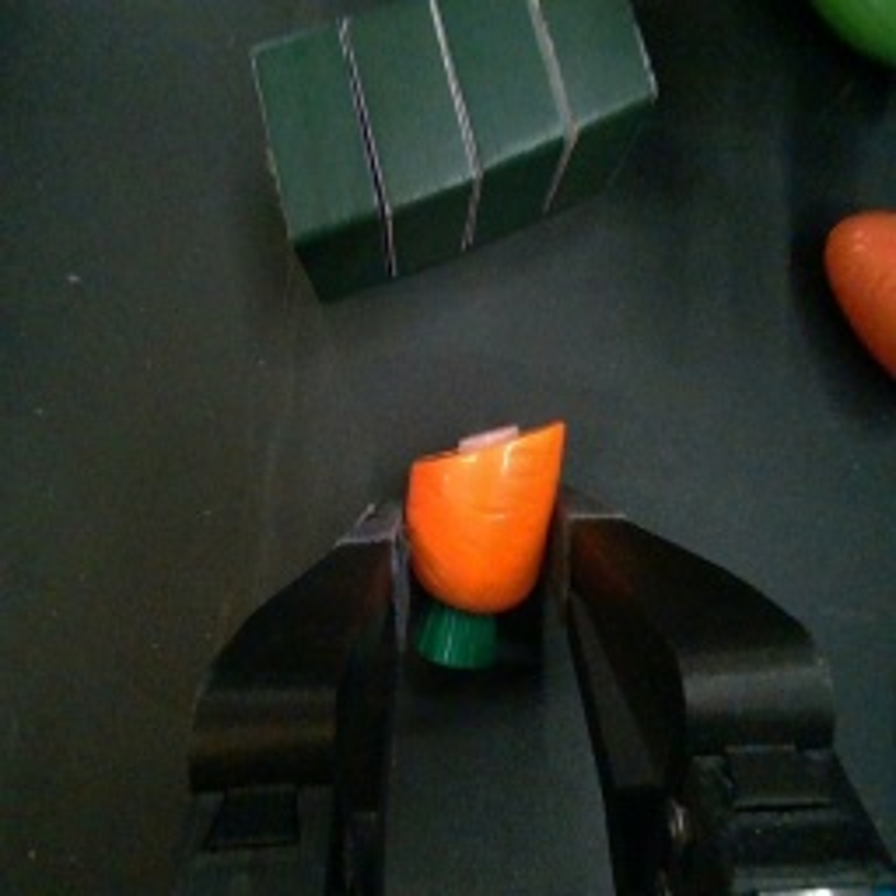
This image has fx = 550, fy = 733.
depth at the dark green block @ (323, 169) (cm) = 13.0
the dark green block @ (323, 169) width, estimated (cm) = 2.2
